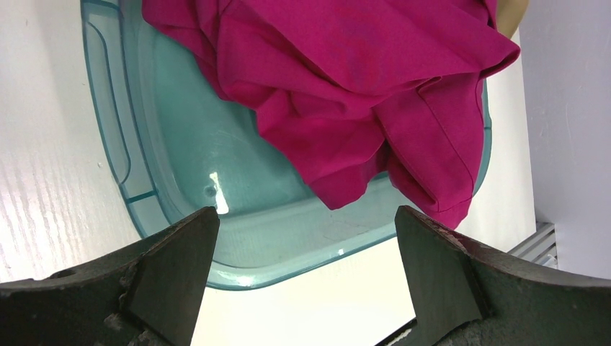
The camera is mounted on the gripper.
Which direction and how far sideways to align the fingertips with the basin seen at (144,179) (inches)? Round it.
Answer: Left: 3 inches
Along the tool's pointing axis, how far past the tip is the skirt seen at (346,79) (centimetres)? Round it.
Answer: ~14 centimetres
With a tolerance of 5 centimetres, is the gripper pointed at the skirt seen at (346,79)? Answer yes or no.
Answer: Yes
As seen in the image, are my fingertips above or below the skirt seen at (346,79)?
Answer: Below
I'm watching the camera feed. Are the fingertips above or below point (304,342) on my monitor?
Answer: Above
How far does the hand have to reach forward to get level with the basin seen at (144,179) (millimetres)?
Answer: ~24 millimetres
